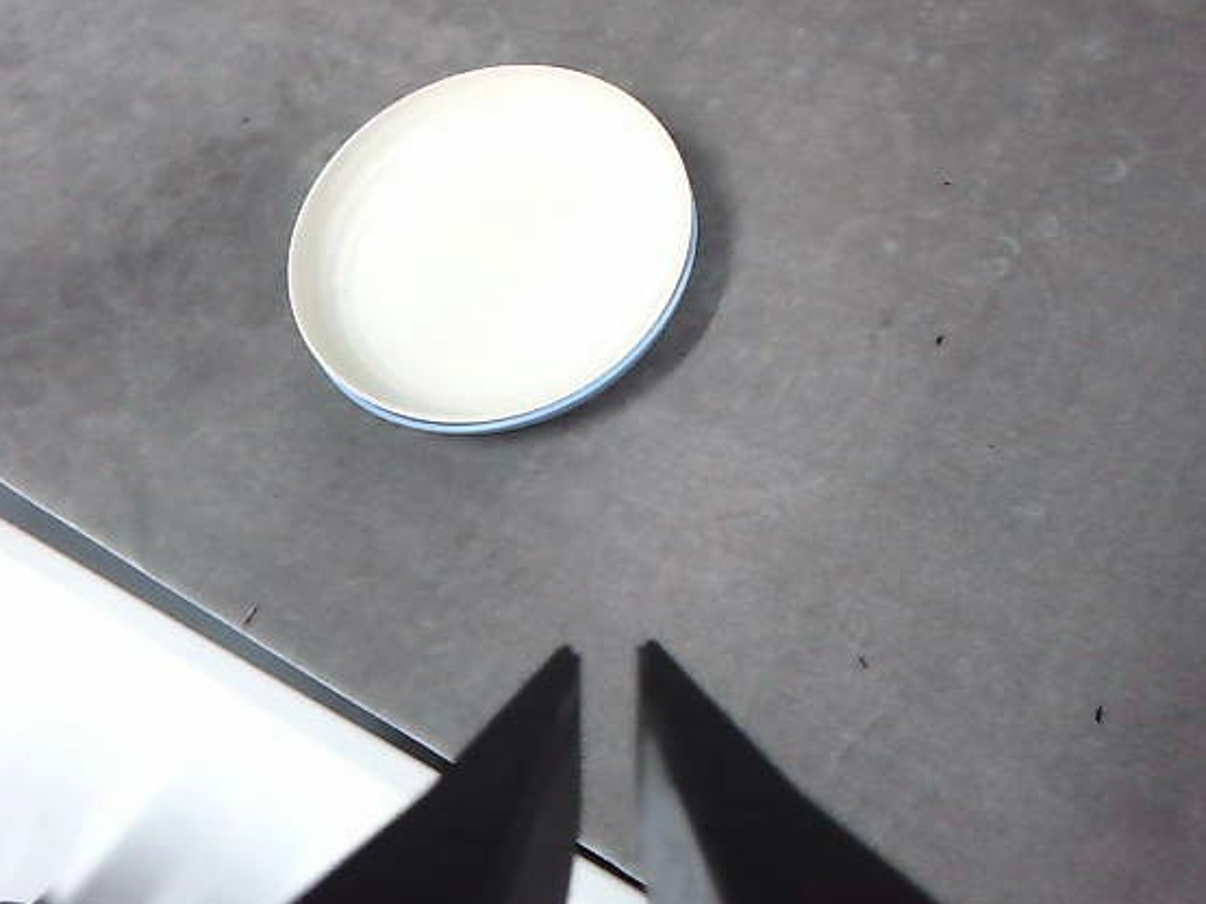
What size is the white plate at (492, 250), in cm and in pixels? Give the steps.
Physical span ≈ 20.0 cm
Edge pixels: (306, 343), (679, 156)
Apparent span = sqrt((679 - 306)^2 + (343 - 156)^2) = 417 px
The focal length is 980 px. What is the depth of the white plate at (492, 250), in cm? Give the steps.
Depth = focal length * physical span / apparent span = 980 * 20.0 / 417 = 47.0 cm
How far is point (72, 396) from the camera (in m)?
0.53
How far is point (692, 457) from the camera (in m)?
0.43
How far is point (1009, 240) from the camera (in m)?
0.45
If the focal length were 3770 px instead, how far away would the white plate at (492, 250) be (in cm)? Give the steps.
Depth = focal length * physical span / apparent span = 3770 * 20.0 / 417 = 180.8 cm
